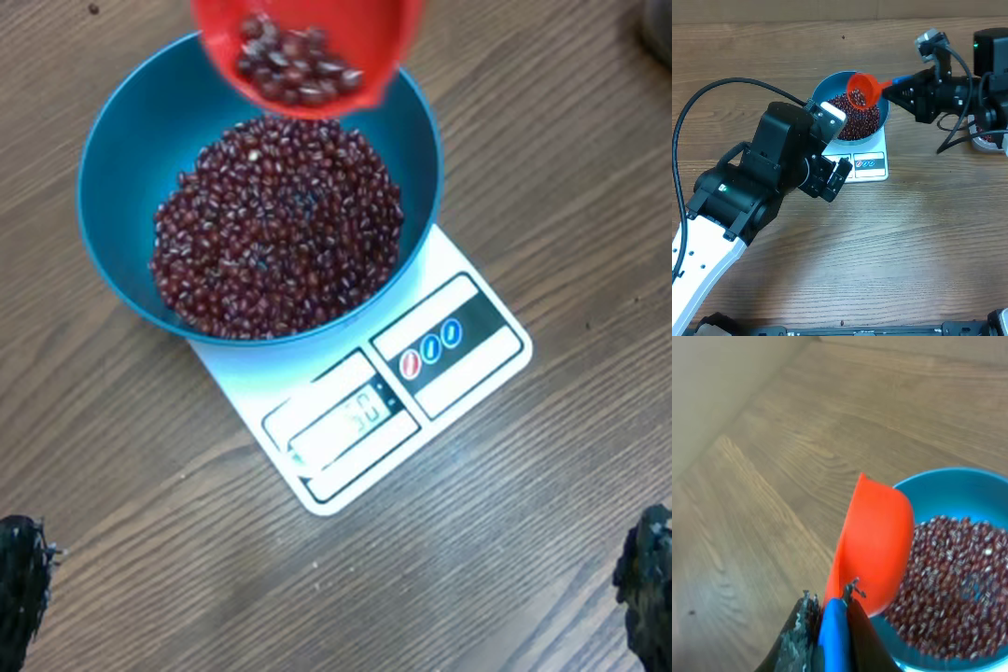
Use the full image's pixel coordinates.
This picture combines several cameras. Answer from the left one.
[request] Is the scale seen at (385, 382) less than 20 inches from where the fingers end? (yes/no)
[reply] yes
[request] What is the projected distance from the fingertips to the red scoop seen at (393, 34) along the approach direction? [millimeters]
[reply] Looks like 114 millimeters.
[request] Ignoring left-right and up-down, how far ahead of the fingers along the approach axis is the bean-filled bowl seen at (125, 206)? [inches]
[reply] I'd say 9.3 inches.
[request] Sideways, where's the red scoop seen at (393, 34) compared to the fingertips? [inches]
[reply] Estimate: 0.6 inches right.
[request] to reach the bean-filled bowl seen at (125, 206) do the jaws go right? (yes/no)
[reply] no
